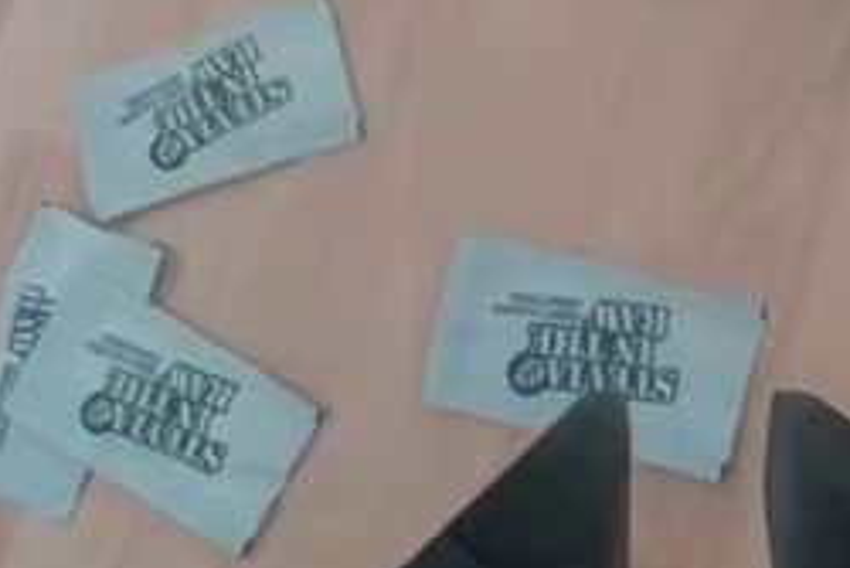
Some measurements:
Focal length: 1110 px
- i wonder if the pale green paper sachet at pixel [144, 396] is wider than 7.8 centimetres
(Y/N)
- N.
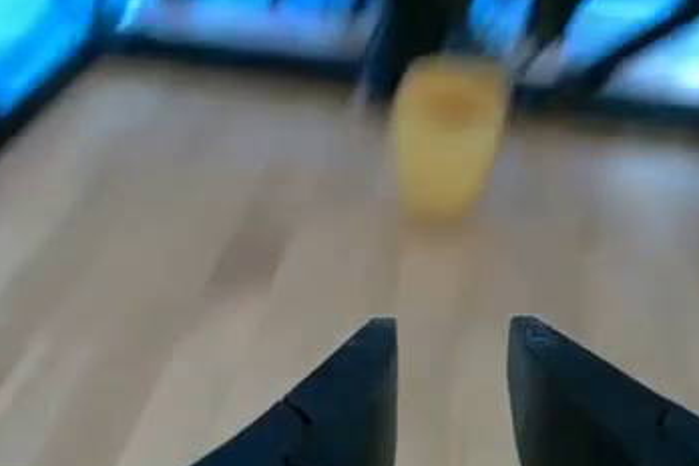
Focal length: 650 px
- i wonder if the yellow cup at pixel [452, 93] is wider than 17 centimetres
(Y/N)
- N.
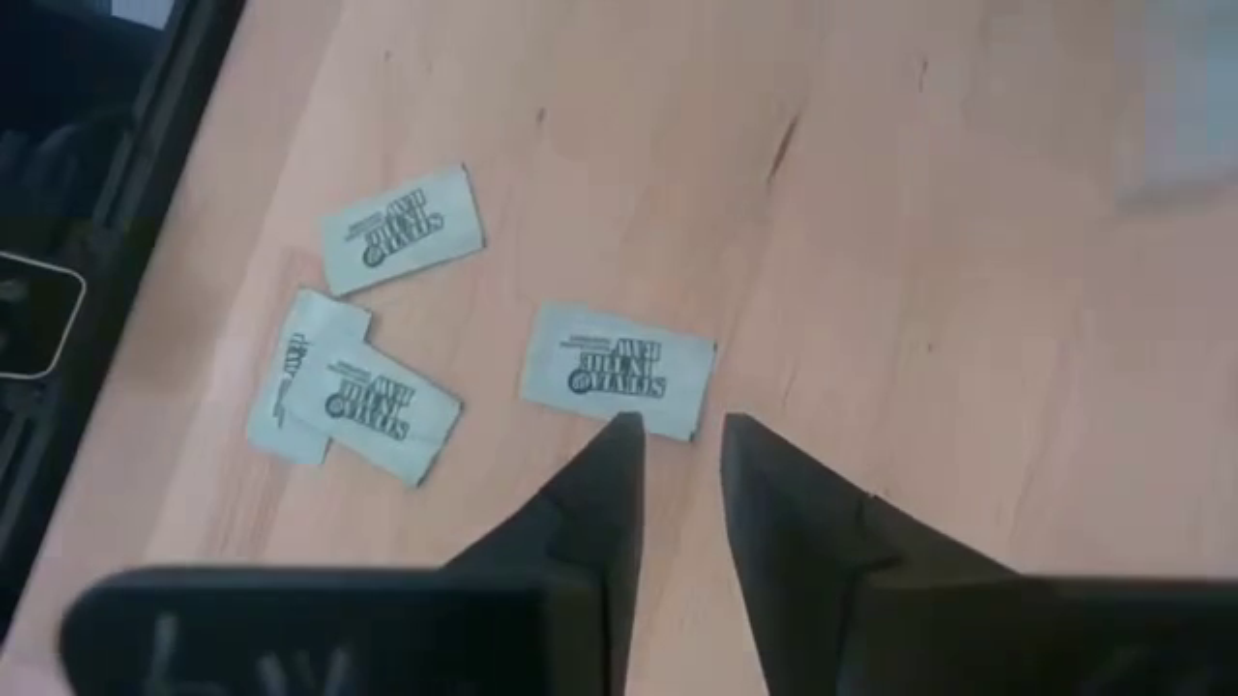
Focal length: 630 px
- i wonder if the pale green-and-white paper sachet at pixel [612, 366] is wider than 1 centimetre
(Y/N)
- Y.
